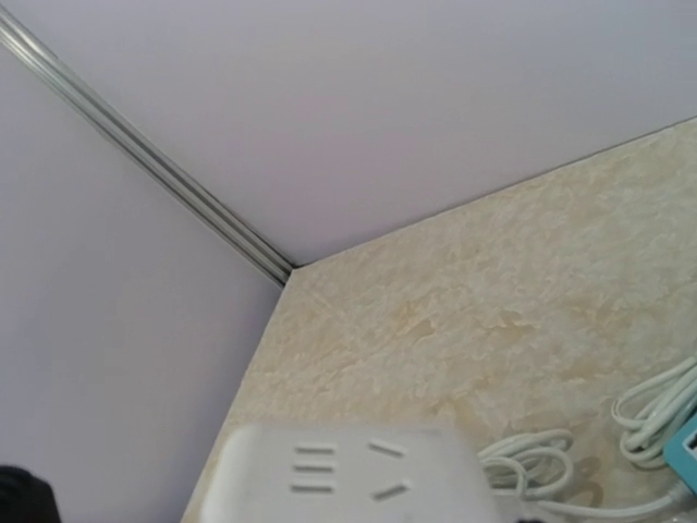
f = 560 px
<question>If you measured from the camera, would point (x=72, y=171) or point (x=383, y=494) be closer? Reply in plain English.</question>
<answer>Point (x=383, y=494), by the look of it.</answer>
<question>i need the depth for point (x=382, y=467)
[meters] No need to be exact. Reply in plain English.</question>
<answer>0.10 metres from the camera.</answer>
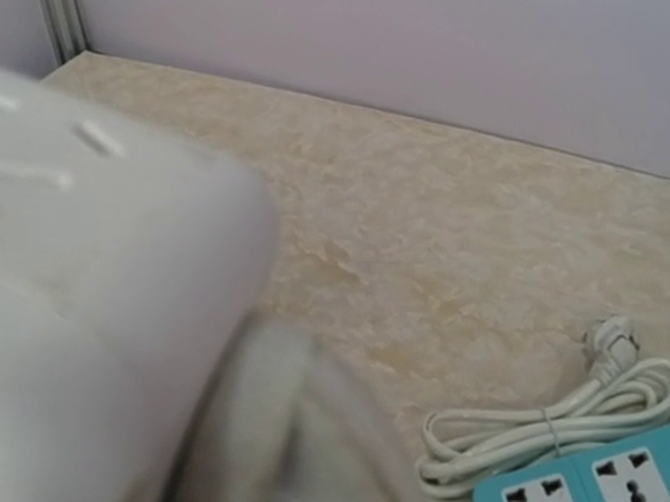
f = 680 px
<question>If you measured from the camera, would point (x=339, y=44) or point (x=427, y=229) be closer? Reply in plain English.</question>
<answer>Point (x=427, y=229), by the look of it.</answer>
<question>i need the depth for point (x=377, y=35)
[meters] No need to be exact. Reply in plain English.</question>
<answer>0.61 metres from the camera.</answer>
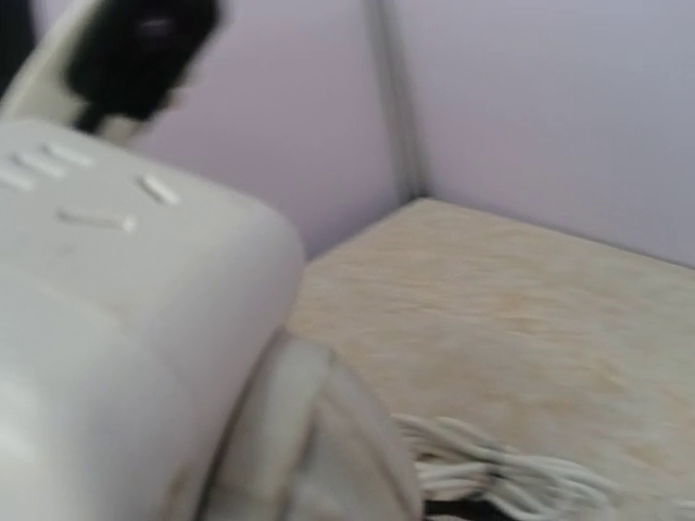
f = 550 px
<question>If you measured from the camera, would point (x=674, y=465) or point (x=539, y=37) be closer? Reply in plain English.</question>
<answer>Point (x=674, y=465), by the look of it.</answer>
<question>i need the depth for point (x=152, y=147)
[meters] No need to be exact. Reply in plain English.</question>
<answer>0.66 metres from the camera.</answer>
